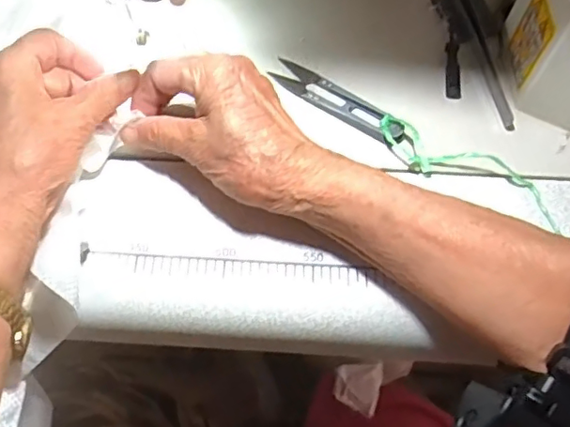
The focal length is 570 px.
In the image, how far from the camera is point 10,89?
0.278 metres

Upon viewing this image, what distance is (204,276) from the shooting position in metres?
0.322

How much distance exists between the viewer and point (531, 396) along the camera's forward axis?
0.258 m

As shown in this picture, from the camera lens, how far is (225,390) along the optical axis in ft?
2.345

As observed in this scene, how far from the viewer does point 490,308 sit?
0.280 m

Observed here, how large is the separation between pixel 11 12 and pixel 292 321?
25.6 cm

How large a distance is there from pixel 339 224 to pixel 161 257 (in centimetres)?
10.3

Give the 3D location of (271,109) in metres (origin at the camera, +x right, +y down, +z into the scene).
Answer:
(-0.007, -0.057, 0.312)

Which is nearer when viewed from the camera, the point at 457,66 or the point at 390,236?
the point at 390,236

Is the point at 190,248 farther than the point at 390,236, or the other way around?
the point at 190,248

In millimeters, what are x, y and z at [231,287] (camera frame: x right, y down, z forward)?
(-30, 41, 320)

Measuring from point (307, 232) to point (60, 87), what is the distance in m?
0.165

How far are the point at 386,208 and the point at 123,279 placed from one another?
0.149m

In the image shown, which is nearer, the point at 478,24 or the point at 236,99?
the point at 236,99

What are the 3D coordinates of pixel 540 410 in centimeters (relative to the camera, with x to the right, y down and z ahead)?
(10.9, 8.5, 25.6)

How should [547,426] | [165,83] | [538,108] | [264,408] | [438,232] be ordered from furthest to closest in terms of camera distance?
[264,408]
[538,108]
[165,83]
[438,232]
[547,426]

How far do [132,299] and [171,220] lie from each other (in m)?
0.052

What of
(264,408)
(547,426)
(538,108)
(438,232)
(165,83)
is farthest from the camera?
(264,408)

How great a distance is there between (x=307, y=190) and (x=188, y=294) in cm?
8.8

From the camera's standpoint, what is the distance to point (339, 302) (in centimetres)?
32.3

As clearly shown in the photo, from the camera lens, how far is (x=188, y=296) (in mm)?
318

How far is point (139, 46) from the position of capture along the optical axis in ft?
1.277

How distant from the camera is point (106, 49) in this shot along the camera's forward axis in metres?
0.382
